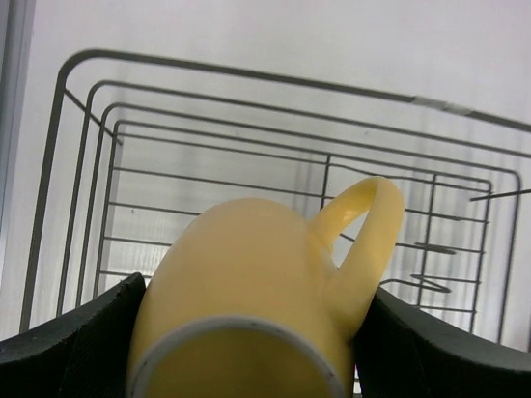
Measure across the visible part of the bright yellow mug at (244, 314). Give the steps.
Physical span ≈ 6.0 cm
Endpoints: (147, 288), (351, 343)
Span in the image = √((351 - 147)² + (343 - 288)²) = 211 px
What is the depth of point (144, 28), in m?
0.34
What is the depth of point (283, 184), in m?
0.36
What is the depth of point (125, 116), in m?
0.34
